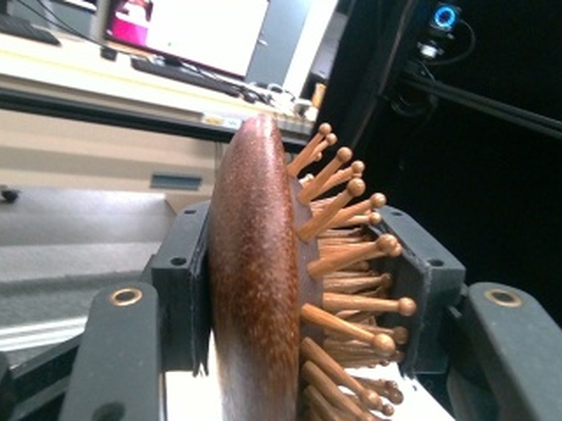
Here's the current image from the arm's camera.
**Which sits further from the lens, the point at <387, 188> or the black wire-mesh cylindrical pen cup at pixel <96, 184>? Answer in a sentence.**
I'd need a view that shows the black wire-mesh cylindrical pen cup, and this one doesn't.

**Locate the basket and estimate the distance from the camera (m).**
I can't tell, because I don't see any basket.

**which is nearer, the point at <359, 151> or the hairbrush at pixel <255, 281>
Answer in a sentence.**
Comparing the point at <359, 151> with the hairbrush at pixel <255, 281>, the nearer to the camera is the hairbrush at pixel <255, 281>.

